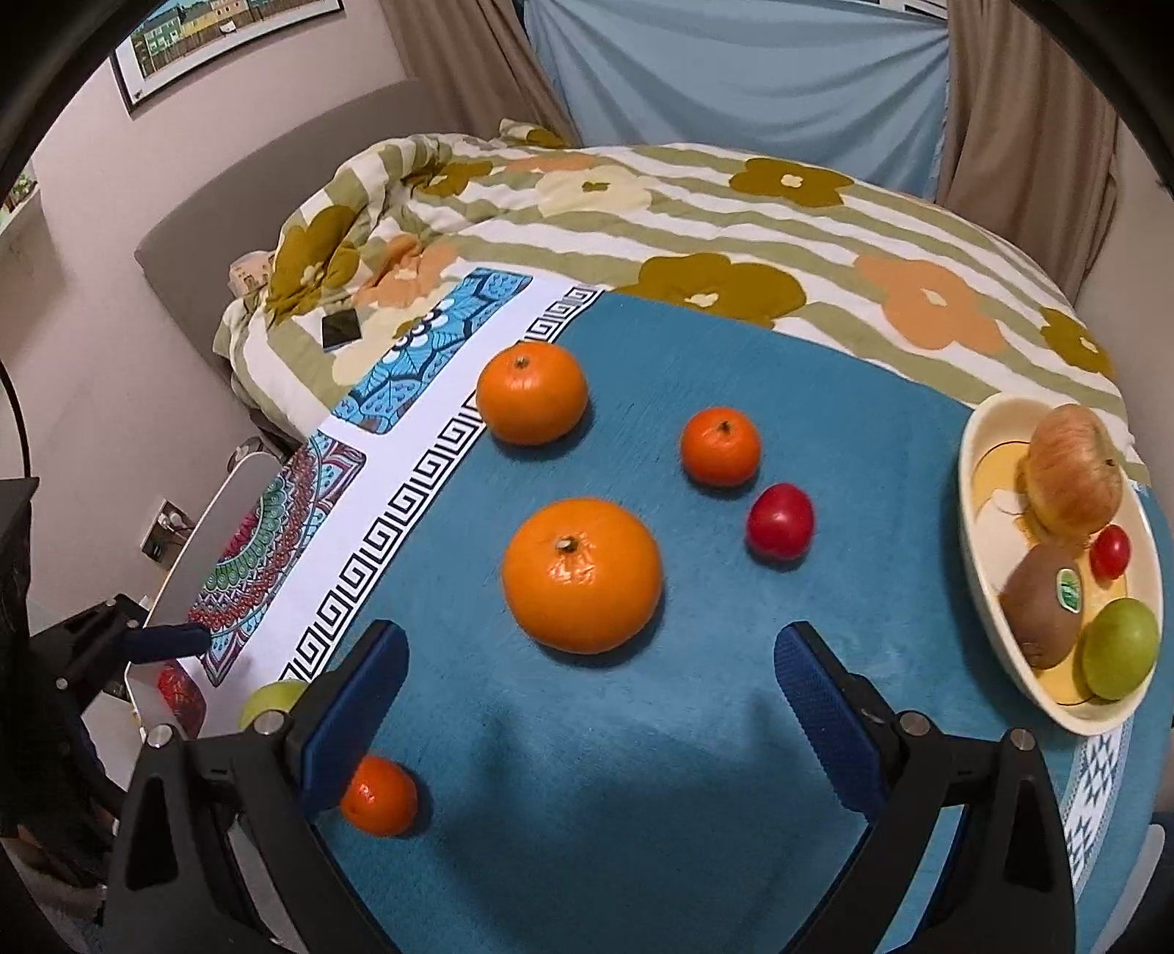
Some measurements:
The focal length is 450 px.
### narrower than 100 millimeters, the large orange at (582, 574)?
Yes.

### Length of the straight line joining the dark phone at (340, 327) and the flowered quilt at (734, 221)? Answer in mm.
764 millimeters.

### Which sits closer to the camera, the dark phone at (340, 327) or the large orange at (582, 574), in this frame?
The large orange.

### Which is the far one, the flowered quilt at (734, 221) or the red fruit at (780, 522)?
The flowered quilt.

